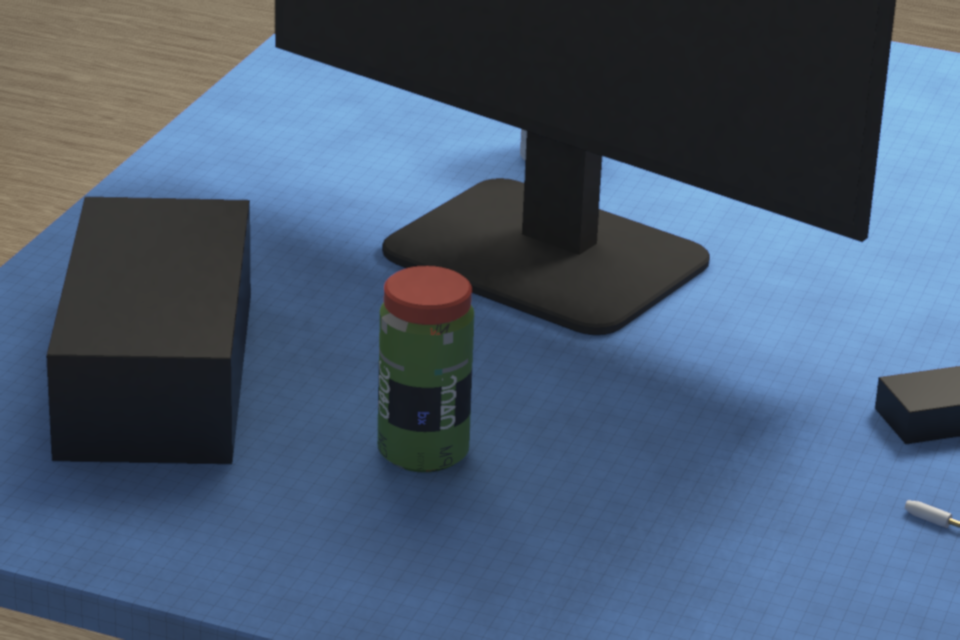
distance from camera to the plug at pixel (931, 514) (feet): 5.8
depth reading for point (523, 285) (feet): 6.6
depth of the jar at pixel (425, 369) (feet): 5.8
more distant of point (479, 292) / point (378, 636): point (479, 292)
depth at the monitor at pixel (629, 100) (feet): 6.5
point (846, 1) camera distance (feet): 6.0
